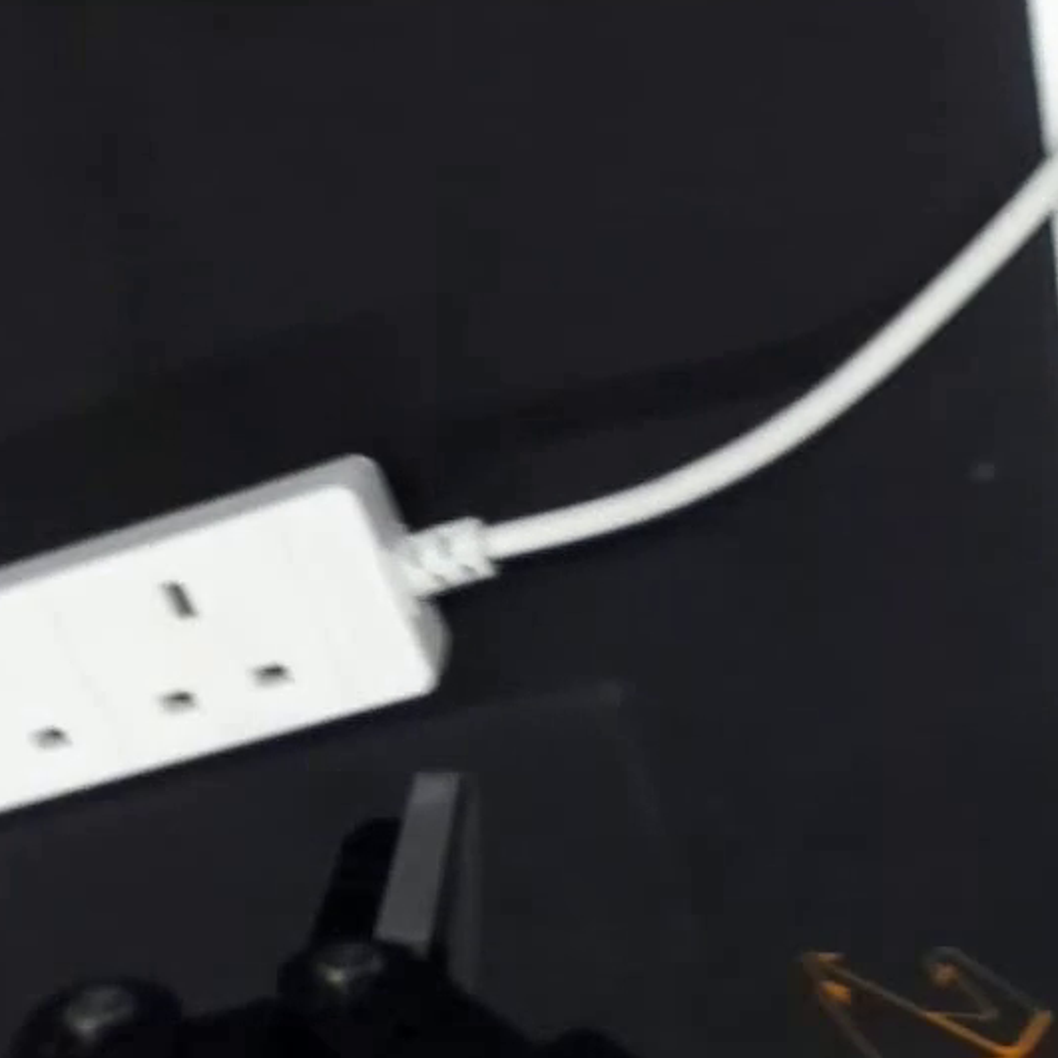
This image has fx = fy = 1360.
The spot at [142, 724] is 27 mm above the table.
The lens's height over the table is 279 mm.
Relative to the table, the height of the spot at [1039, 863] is 0 mm.
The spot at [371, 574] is 27 mm above the table.
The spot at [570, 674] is 0 mm above the table.
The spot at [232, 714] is 27 mm above the table.
